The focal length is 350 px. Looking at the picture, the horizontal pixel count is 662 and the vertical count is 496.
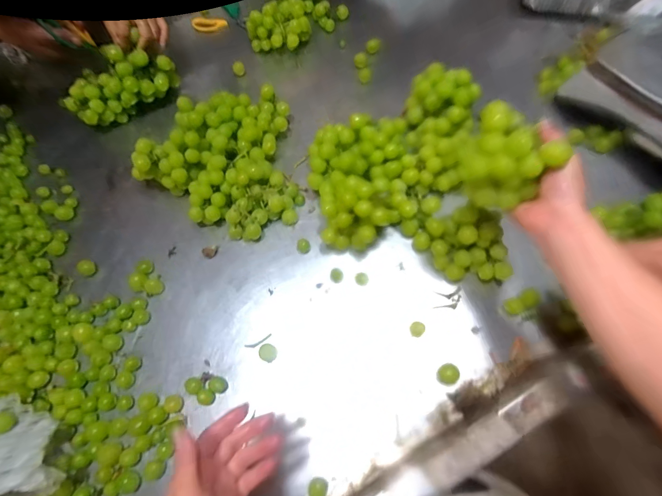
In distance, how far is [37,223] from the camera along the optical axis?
24.27 inches

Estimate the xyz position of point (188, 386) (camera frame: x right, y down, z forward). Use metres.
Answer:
(-0.206, 0.200, 0.507)

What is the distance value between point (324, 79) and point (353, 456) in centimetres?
72.0

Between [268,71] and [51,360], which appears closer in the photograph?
[51,360]

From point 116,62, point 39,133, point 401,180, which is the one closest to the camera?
point 401,180

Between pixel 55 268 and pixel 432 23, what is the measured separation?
926 mm

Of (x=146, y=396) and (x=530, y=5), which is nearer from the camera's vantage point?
(x=146, y=396)

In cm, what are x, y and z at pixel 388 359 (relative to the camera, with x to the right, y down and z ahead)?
(8.3, 16.2, 51.0)

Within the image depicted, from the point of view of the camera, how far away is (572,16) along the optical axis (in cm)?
73.3

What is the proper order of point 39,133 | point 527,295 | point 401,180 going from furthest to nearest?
point 39,133
point 401,180
point 527,295

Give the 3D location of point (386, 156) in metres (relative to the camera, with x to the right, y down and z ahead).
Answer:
(0.087, -0.144, 0.552)

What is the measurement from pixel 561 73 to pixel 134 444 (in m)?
0.95

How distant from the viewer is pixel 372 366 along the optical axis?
0.51 meters

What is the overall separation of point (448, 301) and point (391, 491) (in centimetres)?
25.9

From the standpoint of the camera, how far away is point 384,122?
1.841 feet

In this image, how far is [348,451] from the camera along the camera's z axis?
470 millimetres

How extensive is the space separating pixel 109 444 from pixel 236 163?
0.45 meters

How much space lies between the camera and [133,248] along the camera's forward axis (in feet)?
1.93

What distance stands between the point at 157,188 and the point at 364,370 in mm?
490

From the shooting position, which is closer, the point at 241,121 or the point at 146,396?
the point at 146,396

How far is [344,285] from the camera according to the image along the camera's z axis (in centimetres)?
54.7

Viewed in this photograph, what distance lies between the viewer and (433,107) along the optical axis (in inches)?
22.77

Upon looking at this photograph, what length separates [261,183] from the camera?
587mm
